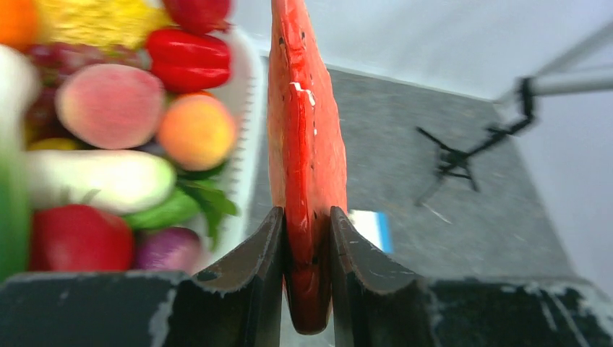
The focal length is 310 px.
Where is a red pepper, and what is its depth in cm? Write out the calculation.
Location: (190, 57)
Endpoints: (152, 60), (230, 60)
Span in pixels = 230 − 152 = 78 px
True span ≈ 8.1 cm
Depth = focal length × true span ÷ span in pixels = 310 × 8.1 ÷ 78 = 32.2 cm
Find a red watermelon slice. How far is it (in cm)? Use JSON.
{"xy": [307, 160], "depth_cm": 12.8}
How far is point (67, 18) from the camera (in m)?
0.274
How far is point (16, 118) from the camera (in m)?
0.220
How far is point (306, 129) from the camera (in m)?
0.130
